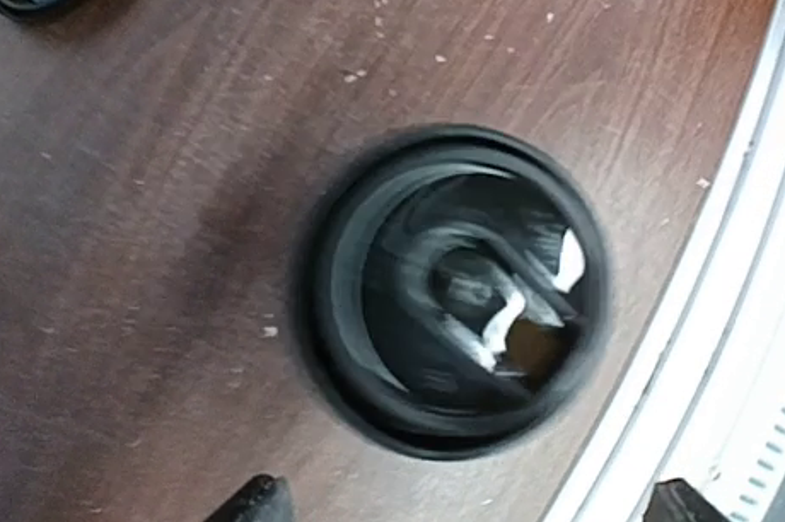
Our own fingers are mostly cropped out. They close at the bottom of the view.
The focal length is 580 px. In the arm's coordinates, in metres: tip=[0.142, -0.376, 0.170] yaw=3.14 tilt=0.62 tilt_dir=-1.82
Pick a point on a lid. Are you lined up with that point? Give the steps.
Lid: at (453, 287)
Where the gripper would land, going straight down: (442, 459)
Gap right in the image ≈ 0.002 m
Gap up in the image ≈ 0.043 m
Image right, in the arm's axes = (cos(yaw), sin(yaw)) = (cos(3.14), sin(3.14)) = (-1.000, 0.002)
Image up, in the arm's axes = (-sin(yaw), cos(yaw)) = (-0.002, -1.000)
Move = gap right × image right + gap up × image up = 0.002 × (-1.000, 0.002) + 0.043 × (-0.002, -1.000) = (-0.002, -0.043) m
New position = tip + move = (0.142, -0.376) + (-0.002, -0.043) = (0.140, -0.419) m
Length of the move = √((-0.002)² + (-0.043)²) = 0.043 m
Lined up (within 0.02 m)? 0.043 ≥ 0.02, so no
